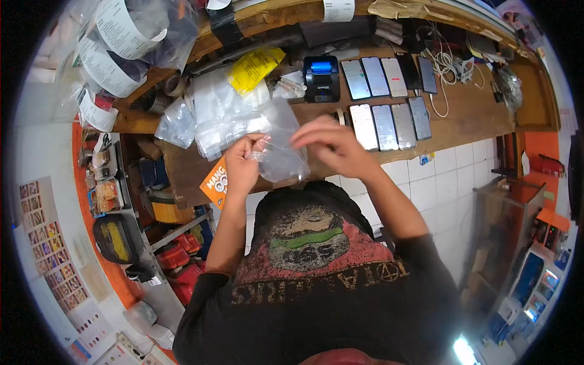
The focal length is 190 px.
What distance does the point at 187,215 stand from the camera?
1317 mm

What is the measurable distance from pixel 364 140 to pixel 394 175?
0.91 m

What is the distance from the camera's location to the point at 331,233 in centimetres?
29.6

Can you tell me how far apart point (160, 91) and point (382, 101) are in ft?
2.92

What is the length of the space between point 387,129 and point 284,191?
46.1cm

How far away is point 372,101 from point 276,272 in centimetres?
60.8

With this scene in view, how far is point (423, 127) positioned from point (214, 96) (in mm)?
794

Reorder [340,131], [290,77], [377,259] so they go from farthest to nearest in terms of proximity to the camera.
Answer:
[290,77] → [340,131] → [377,259]

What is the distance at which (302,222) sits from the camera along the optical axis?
33.3 centimetres

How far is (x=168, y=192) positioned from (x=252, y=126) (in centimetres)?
102.9

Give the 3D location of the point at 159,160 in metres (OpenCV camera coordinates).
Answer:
(-1.160, -0.147, 1.266)

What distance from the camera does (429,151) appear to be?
0.60 metres

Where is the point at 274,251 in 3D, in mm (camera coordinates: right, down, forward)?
(-35, 114, 275)

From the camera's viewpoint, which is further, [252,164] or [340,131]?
[252,164]

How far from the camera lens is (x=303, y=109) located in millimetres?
617

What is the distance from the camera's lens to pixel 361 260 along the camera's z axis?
225 millimetres

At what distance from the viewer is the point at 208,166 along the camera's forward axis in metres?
0.71

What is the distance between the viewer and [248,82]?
56.5 cm

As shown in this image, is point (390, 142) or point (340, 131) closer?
point (340, 131)

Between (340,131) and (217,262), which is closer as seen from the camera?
(340,131)

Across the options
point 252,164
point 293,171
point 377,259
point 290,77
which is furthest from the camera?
point 290,77

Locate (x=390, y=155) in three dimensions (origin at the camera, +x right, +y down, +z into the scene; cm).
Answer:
(33.3, -7.8, 60.7)

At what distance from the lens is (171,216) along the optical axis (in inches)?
49.29
